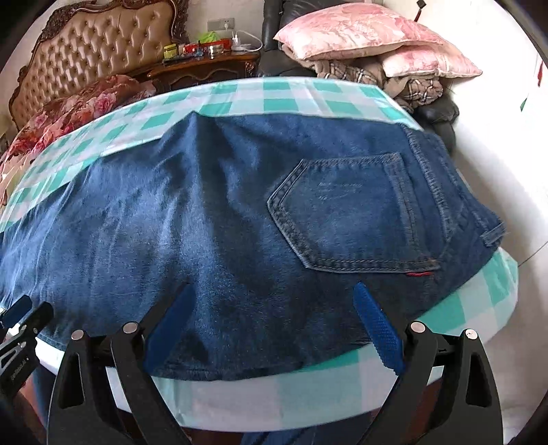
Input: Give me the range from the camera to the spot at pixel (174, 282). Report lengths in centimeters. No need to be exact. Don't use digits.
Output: thirteen centimetres
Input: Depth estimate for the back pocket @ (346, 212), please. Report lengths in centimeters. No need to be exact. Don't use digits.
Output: sixteen centimetres
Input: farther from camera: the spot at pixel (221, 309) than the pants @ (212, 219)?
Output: nope
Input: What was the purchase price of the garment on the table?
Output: The photo cannot show that.
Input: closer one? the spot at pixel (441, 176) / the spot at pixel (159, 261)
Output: the spot at pixel (159, 261)
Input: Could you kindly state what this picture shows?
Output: The picture shows dark blue denim pants laid on a checkered surface in a furnished room, with two blue-tipped black grippers reaching in from below.
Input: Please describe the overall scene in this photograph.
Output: A dark blue denim garment lies spread across a surface with a green and white checkered covering, and its patch pocket faces upward. Black gripper fingers with blue tips extend into view from the bottom edge. Behind the surface are pink pillows, a tufted headboard with a carved wooden frame, and a small piece of dark wooden furniture holding assorted items.
